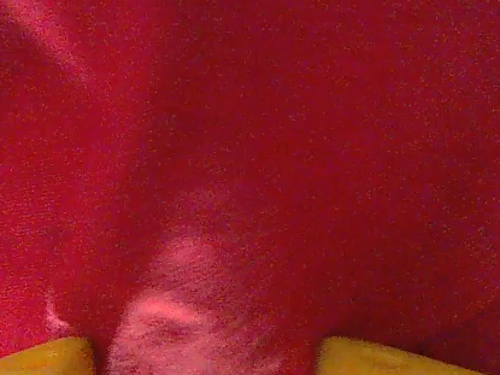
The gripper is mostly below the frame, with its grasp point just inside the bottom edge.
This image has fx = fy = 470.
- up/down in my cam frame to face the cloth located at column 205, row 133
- In the camera picture, the vertical way to aim at the cloth located at column 205, row 133 is up.
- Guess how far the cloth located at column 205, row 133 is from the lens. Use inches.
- The range from the camera to the cloth located at column 205, row 133 is 3.1 inches.
